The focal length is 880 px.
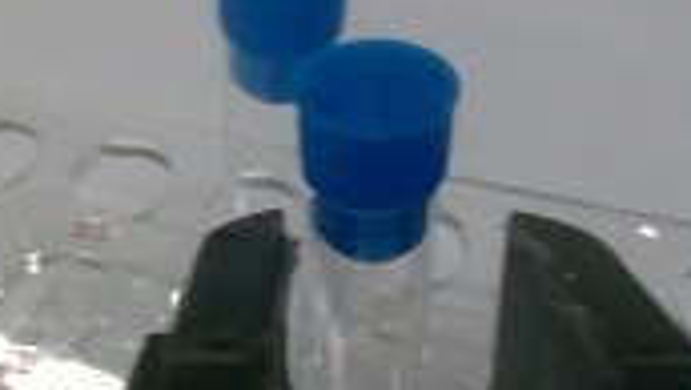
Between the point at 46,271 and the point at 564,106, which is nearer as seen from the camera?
the point at 46,271

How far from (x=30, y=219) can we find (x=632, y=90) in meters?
0.187

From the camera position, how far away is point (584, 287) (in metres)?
0.084

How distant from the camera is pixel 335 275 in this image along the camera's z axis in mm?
81

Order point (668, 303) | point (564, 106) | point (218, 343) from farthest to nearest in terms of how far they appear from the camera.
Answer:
point (564, 106)
point (668, 303)
point (218, 343)

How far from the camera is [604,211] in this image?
23.1 cm

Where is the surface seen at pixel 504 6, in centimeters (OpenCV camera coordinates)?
(5.1, -6.1, 28.8)

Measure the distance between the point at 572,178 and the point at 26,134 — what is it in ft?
0.480

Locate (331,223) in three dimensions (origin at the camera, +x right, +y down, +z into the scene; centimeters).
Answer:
(-0.1, 0.3, 8.5)

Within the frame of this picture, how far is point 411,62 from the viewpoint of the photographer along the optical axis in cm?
8.9

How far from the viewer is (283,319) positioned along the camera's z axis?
0.269 ft

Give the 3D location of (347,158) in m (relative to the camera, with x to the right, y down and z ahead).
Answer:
(0.000, -0.003, 0.083)

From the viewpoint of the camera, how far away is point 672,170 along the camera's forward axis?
0.790 feet

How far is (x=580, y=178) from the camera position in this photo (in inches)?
9.40

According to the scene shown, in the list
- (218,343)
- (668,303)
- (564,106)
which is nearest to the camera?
(218,343)

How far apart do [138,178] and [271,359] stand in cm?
7.8

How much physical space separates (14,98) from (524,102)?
0.491 feet

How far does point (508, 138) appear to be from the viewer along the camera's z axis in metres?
0.248

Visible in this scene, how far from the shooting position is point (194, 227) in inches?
5.40

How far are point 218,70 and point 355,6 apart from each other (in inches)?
2.06

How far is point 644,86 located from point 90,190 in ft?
0.592

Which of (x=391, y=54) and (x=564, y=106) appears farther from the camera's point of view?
(x=564, y=106)

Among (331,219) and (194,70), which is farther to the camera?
(194,70)
